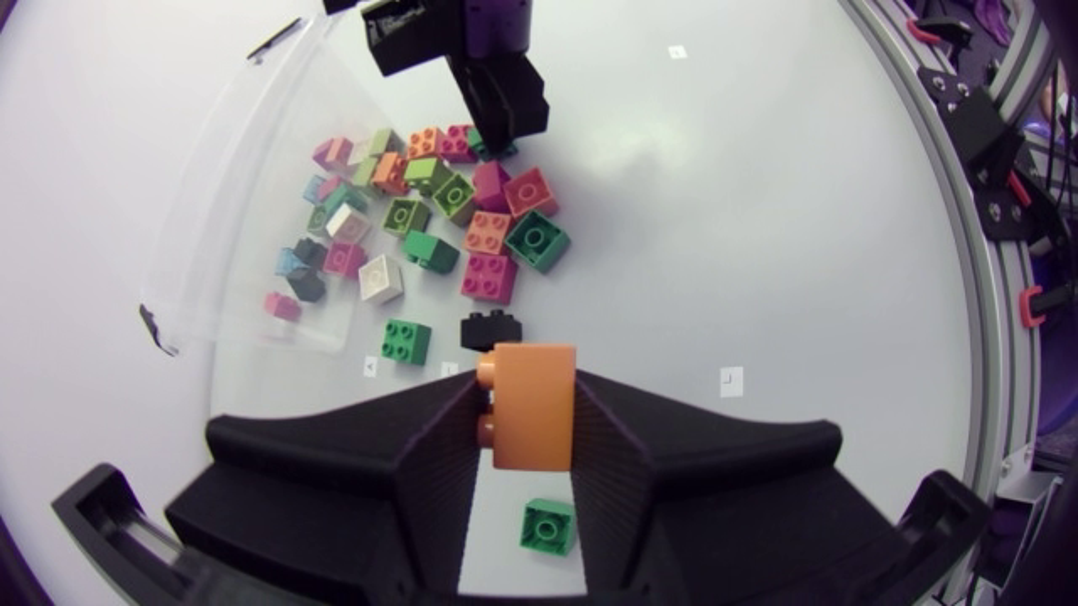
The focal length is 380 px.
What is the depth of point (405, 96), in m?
0.412
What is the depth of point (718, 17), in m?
0.281
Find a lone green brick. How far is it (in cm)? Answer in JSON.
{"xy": [546, 526], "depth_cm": 20.4}
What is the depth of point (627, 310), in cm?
24.3
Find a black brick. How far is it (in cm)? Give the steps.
Position in the image: (490, 329)
Opposite edges: (460, 330), (521, 330)
Size in the image = 521 − 460 = 61 px
Real size ≈ 4.0 cm
Depth = focal length × real size / size in the image = 380 × 4.0 / 61 = 24.9 cm
